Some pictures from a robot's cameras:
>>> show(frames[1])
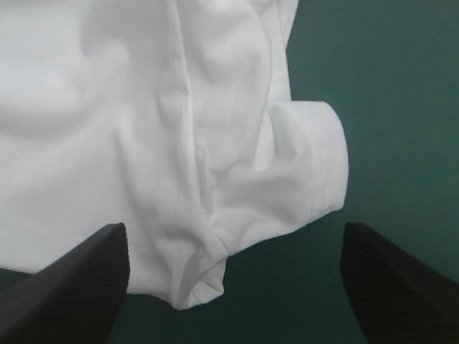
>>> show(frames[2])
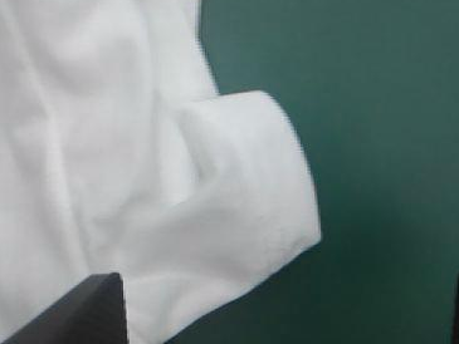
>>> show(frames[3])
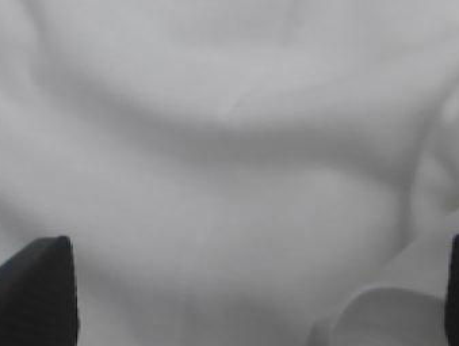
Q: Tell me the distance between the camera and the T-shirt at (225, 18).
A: around 204 millimetres
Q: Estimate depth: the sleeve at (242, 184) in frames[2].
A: around 183 millimetres
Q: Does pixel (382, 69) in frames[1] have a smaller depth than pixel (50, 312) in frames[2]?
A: no
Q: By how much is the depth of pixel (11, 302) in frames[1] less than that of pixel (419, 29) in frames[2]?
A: 136 millimetres
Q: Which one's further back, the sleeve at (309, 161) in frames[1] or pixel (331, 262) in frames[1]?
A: pixel (331, 262) in frames[1]
